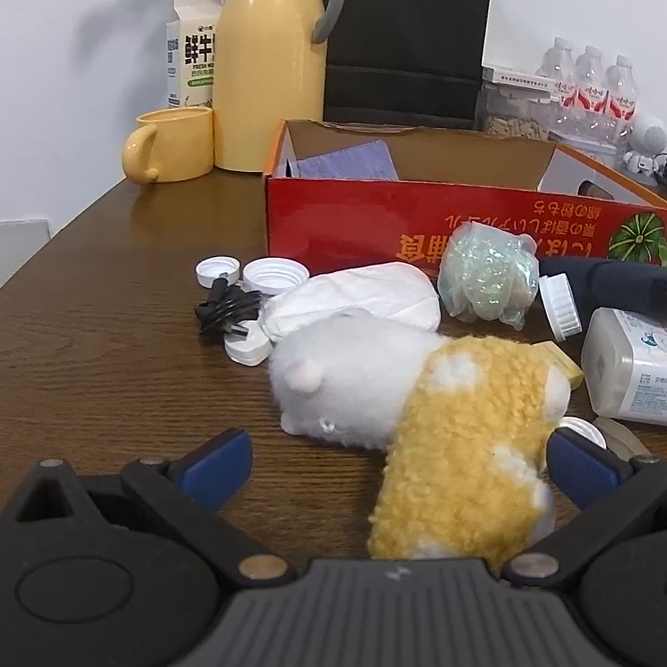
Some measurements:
### Tell me the distance from the camera to the iridescent wrapped ball near x=487, y=279.
25.3 cm

### Say how far the dark oblong case near x=652, y=288 is from the yellow thermos jug near x=270, y=52.
44.7 cm

### Ignore everything else; how wide is the iridescent wrapped ball near x=487, y=279?
5.7 cm

### closer one? the open red cardboard box near x=362, y=218 / the yellow-and-white plush toy near x=435, y=418
the yellow-and-white plush toy

### Need to know the nearer one: the dark oblong case near x=652, y=288 or the yellow thermos jug near x=270, y=52.
the dark oblong case

